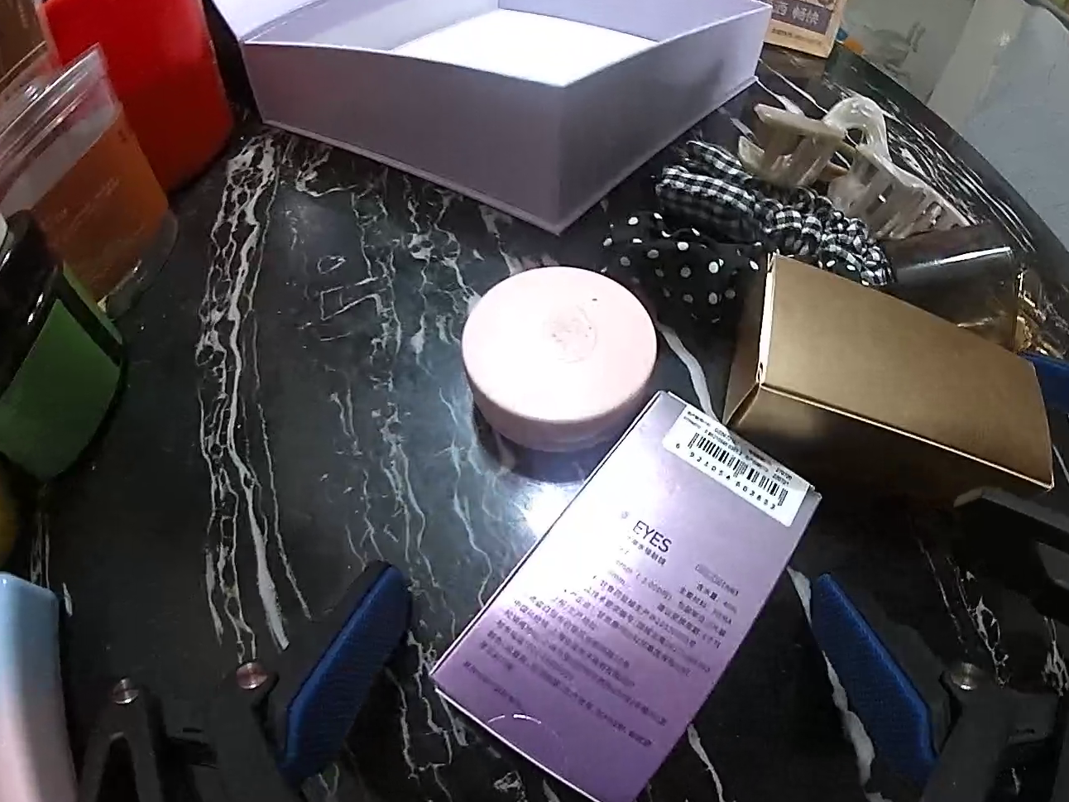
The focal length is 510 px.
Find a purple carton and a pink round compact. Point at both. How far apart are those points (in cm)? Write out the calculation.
Purple carton: pixel (613, 630), depth ≈ 10.0 cm
Pink round compact: pixel (558, 343), depth ≈ 12.6 cm
Offset across the image ≈ 6.4 cm
Depth offset = 12.6 - 10.0 = 2.6 cm
Total distance = √(offset across the image² + depth offset²) = √(6.4² + 2.6²) = 6.9 cm
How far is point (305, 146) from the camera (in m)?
0.199
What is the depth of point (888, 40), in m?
1.426
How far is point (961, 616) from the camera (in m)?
0.121
